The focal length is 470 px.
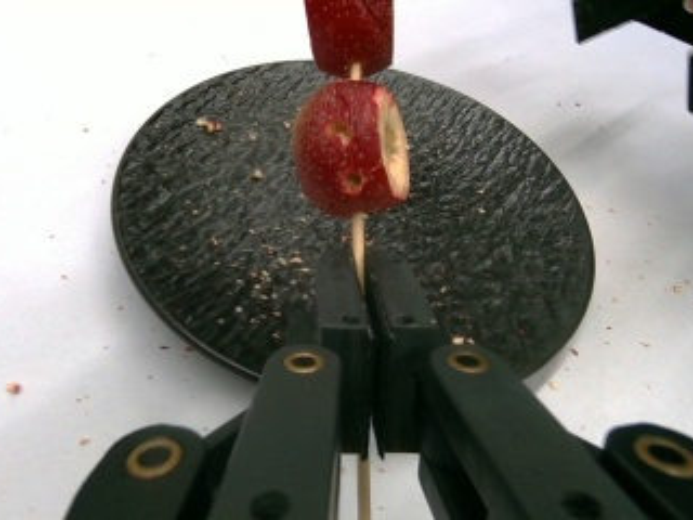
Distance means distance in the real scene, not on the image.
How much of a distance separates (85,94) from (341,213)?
0.768ft

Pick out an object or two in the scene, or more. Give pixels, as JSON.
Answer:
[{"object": "thin wooden skewer", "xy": [360, 241]}]

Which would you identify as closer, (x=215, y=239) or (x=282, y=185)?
(x=215, y=239)

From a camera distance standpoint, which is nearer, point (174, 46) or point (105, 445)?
point (105, 445)

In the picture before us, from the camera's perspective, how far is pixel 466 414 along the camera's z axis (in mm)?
61

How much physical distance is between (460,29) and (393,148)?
13.53 inches

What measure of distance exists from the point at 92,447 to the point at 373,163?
0.13m

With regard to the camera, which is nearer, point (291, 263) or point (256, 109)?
point (291, 263)

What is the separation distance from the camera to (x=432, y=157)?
0.826ft

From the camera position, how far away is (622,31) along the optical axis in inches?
16.81

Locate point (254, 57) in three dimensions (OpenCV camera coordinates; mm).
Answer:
(-62, -135, 309)

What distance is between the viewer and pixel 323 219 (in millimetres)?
213

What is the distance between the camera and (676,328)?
0.22m

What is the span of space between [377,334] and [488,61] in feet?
1.09

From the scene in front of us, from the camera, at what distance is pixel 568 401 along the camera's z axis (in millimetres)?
186

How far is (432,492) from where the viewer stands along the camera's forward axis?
75 millimetres

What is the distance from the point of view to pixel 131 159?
0.647ft

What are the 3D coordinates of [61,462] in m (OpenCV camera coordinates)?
(-0.089, 0.064, 0.140)
